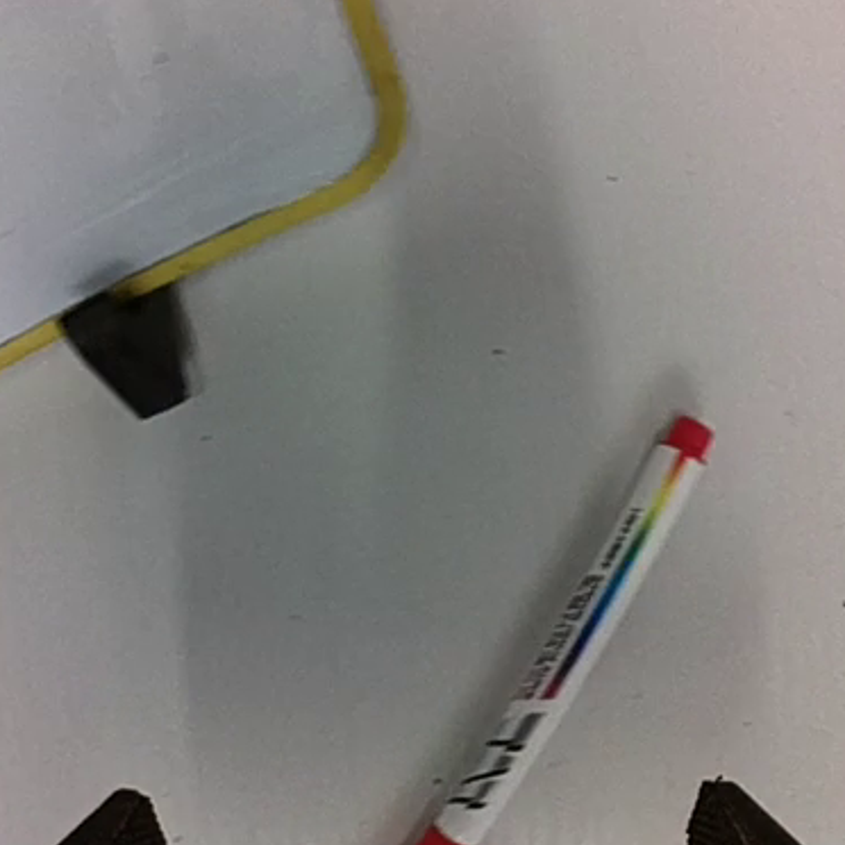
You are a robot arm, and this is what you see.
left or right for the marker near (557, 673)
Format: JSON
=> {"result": "right"}
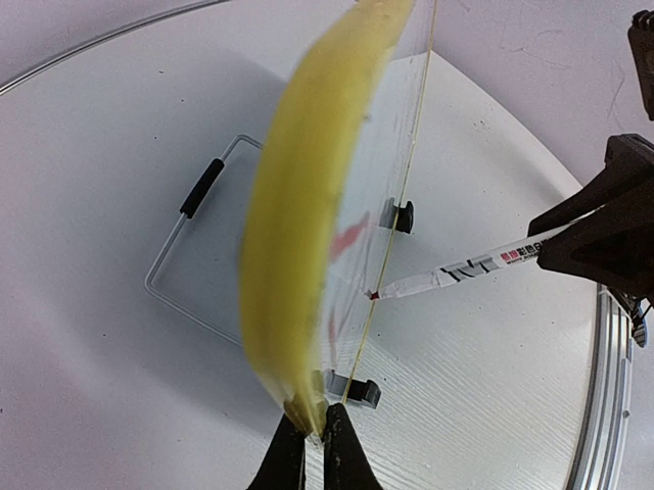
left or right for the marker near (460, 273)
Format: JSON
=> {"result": "right"}
